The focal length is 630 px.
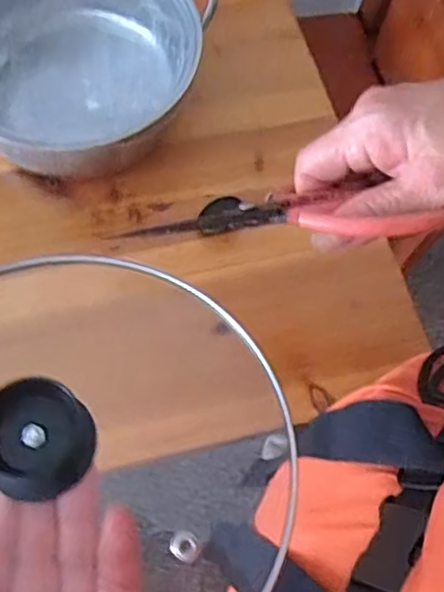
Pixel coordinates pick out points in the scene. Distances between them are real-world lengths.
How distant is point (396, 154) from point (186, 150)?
11.00 inches

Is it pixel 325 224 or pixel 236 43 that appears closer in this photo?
pixel 325 224

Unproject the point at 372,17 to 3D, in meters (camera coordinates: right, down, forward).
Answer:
(0.247, -0.461, 1.086)

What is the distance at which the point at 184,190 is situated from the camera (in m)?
0.544

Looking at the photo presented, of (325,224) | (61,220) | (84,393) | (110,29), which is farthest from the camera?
(110,29)

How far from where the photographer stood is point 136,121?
559mm

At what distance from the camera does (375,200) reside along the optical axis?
31.0 centimetres

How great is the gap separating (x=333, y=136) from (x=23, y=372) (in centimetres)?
28.4

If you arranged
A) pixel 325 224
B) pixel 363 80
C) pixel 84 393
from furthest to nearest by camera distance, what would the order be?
pixel 363 80 > pixel 84 393 > pixel 325 224

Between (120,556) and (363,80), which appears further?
(363,80)

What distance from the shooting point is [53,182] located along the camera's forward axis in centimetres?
53.0

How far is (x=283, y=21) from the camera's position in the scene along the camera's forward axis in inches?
25.16

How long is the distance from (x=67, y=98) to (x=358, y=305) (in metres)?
0.310

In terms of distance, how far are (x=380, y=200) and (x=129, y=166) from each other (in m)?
0.281

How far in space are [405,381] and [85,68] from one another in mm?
407

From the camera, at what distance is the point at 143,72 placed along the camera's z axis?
1.902ft

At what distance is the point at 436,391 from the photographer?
0.341 metres

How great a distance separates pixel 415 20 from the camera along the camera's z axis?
0.861 m

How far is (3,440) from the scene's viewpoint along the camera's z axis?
232 millimetres

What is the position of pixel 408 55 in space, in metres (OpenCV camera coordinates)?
(0.244, -0.317, 0.869)

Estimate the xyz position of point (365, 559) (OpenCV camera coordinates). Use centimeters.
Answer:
(6.3, 11.7, 28.5)

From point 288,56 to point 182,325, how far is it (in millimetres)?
307

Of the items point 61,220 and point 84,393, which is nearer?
point 84,393
